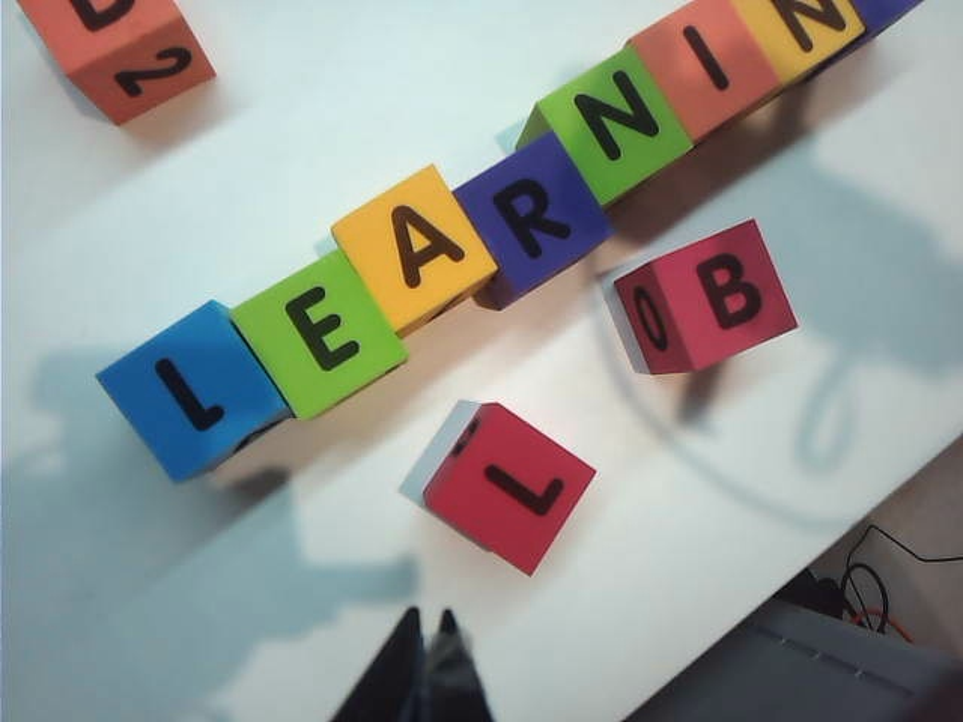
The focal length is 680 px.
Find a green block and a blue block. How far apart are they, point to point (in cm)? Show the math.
Green block: at (316, 330), depth ≈ 26.6 cm
Blue block: at (191, 390), depth ≈ 25.9 cm
Gap across the image ≈ 5.1 cm
Depth gap = 26.6 - 25.9 = 0.7 cm
Total distance = √(gap across the image² + depth gap²) = √(5.1² + 0.7²) = 5.1 cm
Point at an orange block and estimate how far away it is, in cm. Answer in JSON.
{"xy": [703, 56], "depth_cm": 29.5}
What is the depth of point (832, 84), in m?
0.359
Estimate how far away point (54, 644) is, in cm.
29.3
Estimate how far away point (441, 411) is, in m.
0.321
